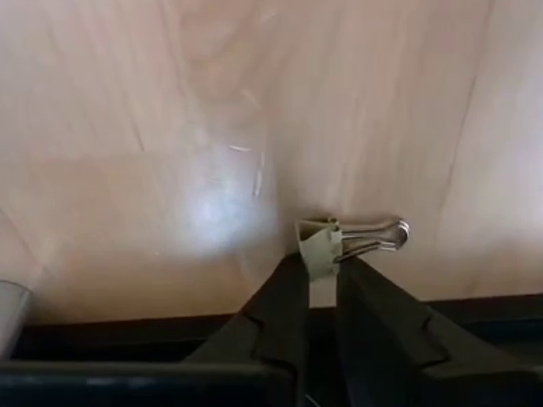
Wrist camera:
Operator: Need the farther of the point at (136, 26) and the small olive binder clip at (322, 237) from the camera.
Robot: The small olive binder clip at (322, 237).
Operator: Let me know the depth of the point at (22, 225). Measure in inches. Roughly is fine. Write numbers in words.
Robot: Four inches.
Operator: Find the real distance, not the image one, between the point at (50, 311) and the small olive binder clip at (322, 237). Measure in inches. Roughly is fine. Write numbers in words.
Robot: Three inches.
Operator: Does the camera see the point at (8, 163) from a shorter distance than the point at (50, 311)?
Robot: Yes.
